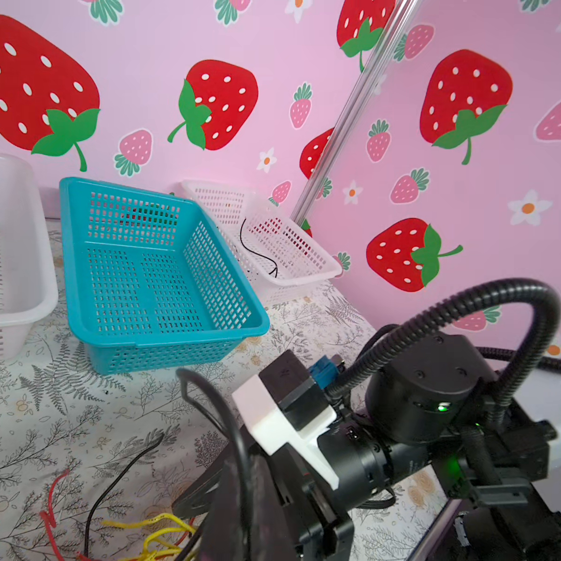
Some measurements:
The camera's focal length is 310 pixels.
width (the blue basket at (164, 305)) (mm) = 262
